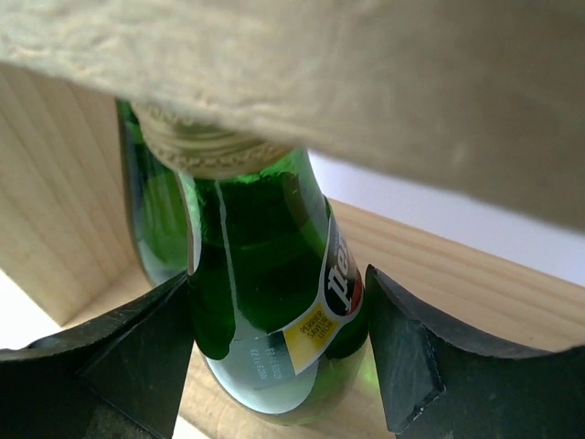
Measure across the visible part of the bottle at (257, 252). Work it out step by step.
Actual size ≈ 4.7 cm
Opposite edges: (189, 271), (339, 231)
Size in pixels = √((339 − 189)² + (271 − 231)²) = 155 px
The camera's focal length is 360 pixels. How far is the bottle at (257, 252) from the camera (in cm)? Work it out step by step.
Depth = focal length × actual size / size in pixels = 360 × 4.7 / 155 = 10.9 cm
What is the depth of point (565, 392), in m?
0.031
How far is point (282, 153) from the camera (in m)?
0.083
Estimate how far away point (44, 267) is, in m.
0.209
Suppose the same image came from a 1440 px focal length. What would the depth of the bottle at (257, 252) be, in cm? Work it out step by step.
Depth = focal length × actual size / size in pixels = 1440 × 4.7 / 155 = 43.7 cm
